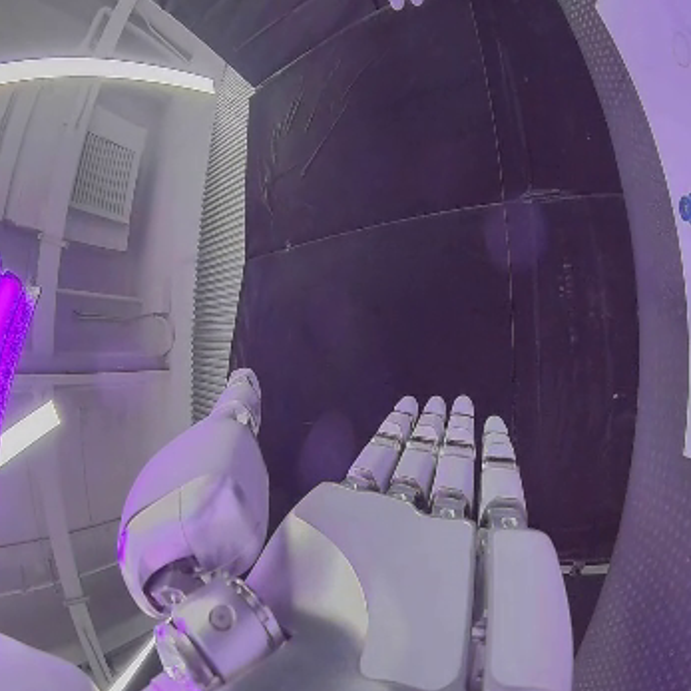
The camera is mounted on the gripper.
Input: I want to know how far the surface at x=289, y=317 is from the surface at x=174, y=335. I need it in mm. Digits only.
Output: 799
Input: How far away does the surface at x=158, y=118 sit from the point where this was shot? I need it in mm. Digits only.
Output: 1260
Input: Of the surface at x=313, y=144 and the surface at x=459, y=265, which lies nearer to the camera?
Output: surface at x=459, y=265
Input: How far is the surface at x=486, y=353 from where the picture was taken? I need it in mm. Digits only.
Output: 614
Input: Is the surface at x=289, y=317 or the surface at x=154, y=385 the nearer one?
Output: surface at x=289, y=317
